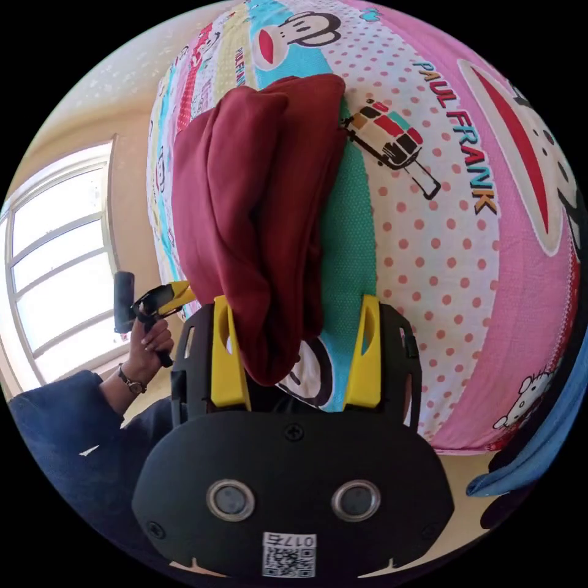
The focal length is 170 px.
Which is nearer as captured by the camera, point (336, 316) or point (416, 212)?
point (416, 212)

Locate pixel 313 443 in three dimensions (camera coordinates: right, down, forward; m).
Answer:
(0.006, 0.044, 0.041)

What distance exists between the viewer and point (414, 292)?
13.9cm

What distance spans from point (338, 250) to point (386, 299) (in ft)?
0.235

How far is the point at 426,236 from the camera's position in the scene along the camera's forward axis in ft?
0.388

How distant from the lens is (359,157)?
12.6 cm

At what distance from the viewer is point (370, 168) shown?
0.126 m

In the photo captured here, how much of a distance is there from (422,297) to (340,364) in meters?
0.131

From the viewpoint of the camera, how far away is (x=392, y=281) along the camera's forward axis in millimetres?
151

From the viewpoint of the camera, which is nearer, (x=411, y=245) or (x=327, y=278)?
(x=411, y=245)

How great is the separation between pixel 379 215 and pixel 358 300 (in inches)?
3.55

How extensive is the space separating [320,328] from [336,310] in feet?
0.104

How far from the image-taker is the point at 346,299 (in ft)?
0.605

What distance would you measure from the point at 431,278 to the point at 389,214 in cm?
7.2

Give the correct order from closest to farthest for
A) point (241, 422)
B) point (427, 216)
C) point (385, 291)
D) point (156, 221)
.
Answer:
point (241, 422) → point (427, 216) → point (385, 291) → point (156, 221)

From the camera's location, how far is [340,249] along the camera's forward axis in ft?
0.567

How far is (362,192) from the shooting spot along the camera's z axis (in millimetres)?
139

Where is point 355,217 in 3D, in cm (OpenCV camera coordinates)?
(6.3, -8.3, 15.3)

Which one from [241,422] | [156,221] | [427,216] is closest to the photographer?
[241,422]

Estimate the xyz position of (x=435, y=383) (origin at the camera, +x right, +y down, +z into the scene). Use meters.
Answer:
(0.160, 0.092, 0.137)

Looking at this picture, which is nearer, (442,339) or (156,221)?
(442,339)

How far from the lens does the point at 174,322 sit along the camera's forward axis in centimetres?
139.5

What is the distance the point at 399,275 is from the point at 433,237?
50 millimetres
